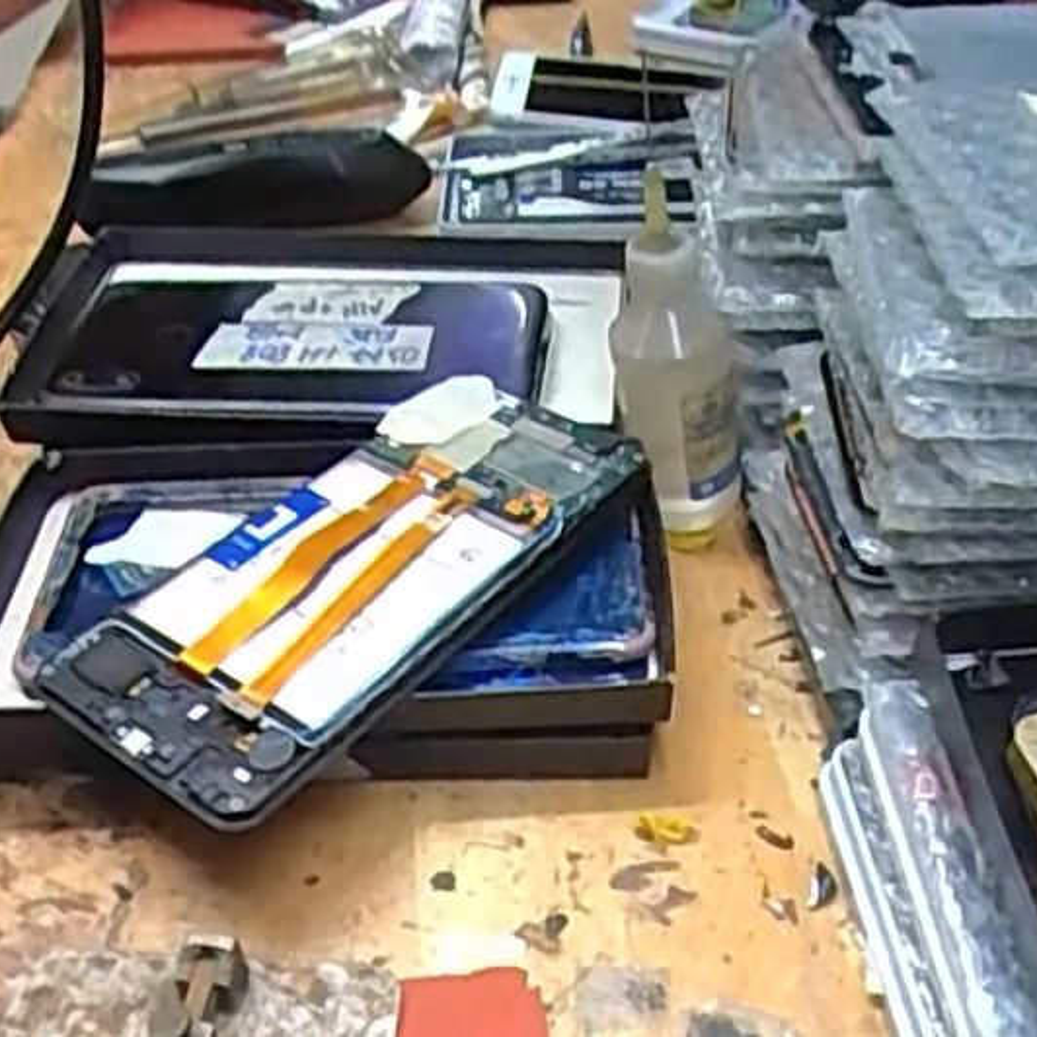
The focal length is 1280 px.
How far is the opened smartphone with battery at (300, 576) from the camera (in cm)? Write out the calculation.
Edges: (130, 772), (567, 418)
Physical size ≈ 14.0 cm
Size in pixels = √((567 - 130)² + (772 - 418)²) = 562 px
Distance from the camera = focal length · physical size / size in pixels = 1280 · 14.0 / 562 = 31.9 cm
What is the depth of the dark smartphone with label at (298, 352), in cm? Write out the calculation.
Edges: (63, 349), (545, 355)
Physical size ≈ 15.3 cm
Size in pixels = √((545 - 63)² + (355 - 349)²) = 482 px
Distance from the camera = focal length · physical size / size in pixels = 1280 · 15.3 / 482 = 40.6 cm
